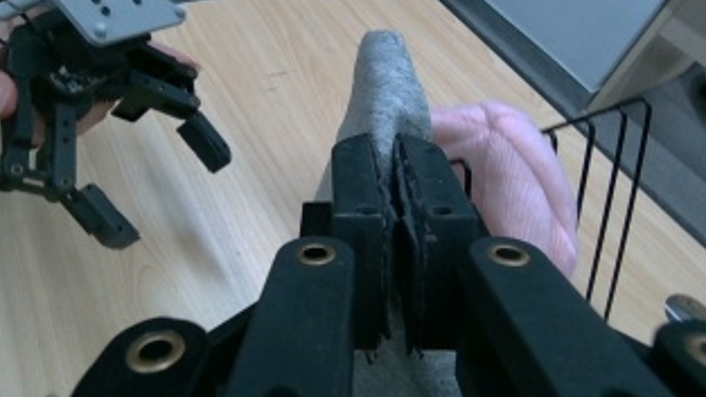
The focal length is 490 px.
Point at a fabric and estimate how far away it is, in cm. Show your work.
Location: (488, 136)
Edges: (468, 104), (571, 271)
Apparent size = sqrt((571 - 468)^2 + (271 - 104)^2) = 196 px
Real size ≈ 10.0 cm
Depth = focal length * real size / apparent size = 490 * 10.0 / 196 = 25.0 cm
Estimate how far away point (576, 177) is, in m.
0.506
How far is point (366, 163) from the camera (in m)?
0.096
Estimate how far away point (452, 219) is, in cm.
7.5
